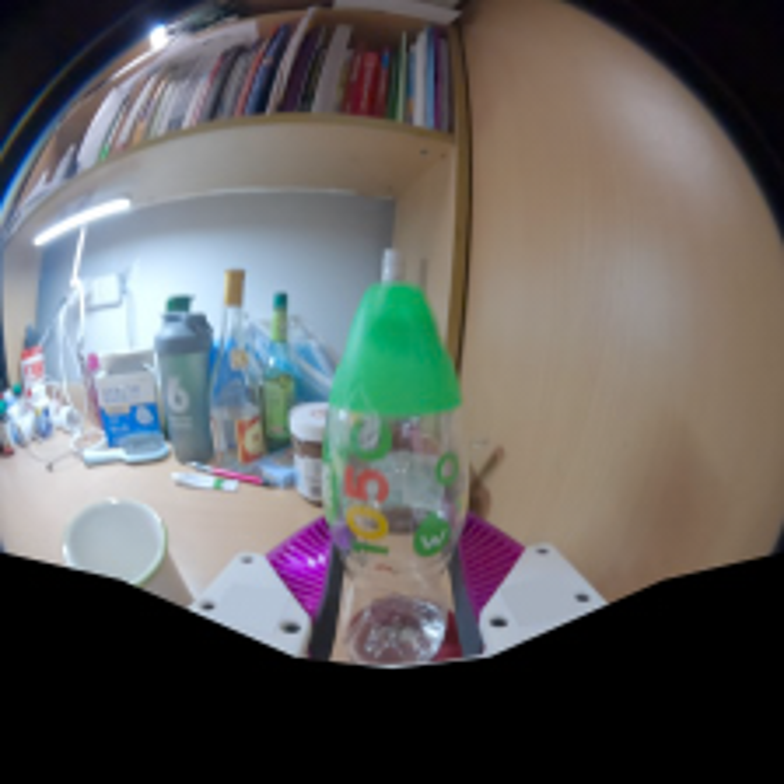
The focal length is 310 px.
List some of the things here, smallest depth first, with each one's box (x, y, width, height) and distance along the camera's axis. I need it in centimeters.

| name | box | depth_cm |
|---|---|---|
| gray shaker bottle | [154, 294, 60, 168] | 32.4 |
| green glass bottle | [262, 294, 36, 158] | 42.5 |

